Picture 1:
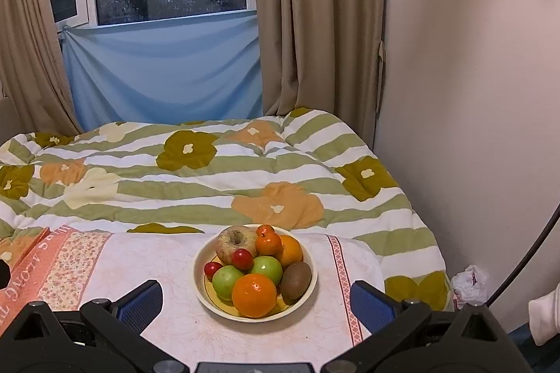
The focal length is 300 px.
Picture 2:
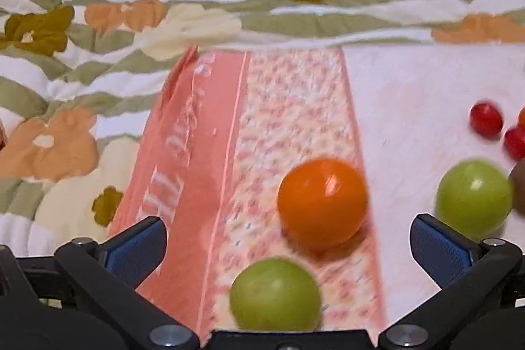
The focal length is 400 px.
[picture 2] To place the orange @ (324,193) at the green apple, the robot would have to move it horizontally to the right in the image.
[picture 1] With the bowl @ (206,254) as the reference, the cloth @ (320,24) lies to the right in the picture.
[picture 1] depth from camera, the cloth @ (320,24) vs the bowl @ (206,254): farther
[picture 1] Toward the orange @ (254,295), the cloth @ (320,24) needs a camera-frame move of 0.303 metres left, 0.965 metres down and 0.734 metres back.
